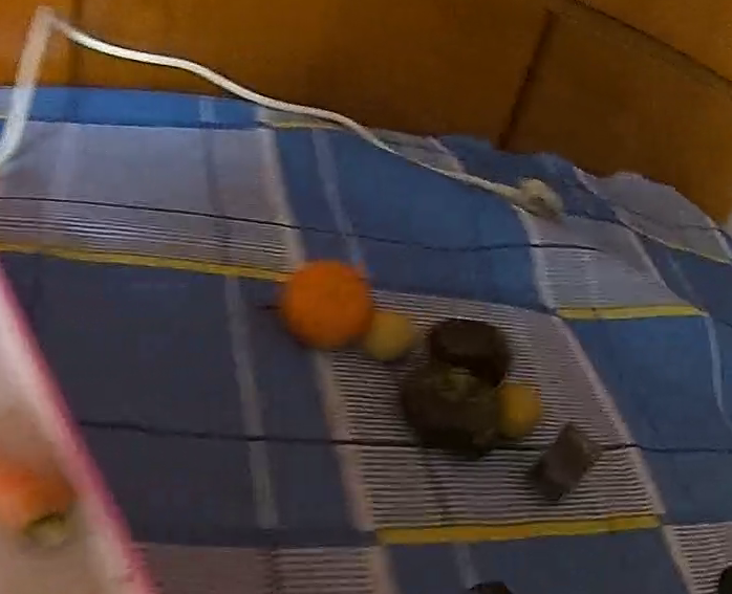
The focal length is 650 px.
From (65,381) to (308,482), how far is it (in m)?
0.11

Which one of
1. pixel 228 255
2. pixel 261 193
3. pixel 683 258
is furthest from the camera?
pixel 683 258

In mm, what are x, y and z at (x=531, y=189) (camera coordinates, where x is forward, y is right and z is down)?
(494, 133, -86)

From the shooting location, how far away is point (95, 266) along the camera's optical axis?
0.30 meters

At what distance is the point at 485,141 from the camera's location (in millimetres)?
607

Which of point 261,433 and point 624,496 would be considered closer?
point 261,433

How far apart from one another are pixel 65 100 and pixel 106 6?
86mm

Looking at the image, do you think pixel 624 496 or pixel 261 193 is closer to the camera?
pixel 624 496

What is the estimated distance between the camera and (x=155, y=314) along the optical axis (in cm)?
28.9

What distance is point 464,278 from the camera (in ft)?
1.33

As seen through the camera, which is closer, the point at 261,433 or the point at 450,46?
the point at 261,433

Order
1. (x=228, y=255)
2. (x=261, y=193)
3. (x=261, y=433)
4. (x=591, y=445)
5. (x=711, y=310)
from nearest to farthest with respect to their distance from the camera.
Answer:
1. (x=261, y=433)
2. (x=591, y=445)
3. (x=228, y=255)
4. (x=261, y=193)
5. (x=711, y=310)

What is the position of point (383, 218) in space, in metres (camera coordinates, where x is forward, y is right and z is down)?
(0.423, 0.012, -0.051)

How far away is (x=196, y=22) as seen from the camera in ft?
1.52

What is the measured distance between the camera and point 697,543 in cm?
29.9

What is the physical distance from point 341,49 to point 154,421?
14.91 inches

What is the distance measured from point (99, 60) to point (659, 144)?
57.1cm

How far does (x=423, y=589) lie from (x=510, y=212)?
28.4 centimetres

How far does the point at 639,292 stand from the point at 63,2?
1.530ft

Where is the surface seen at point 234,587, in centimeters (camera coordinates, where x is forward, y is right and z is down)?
(19.9, -4.2, 9.8)

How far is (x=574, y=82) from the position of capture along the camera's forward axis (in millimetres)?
587

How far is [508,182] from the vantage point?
21.49 inches

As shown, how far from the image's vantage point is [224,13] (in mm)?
465
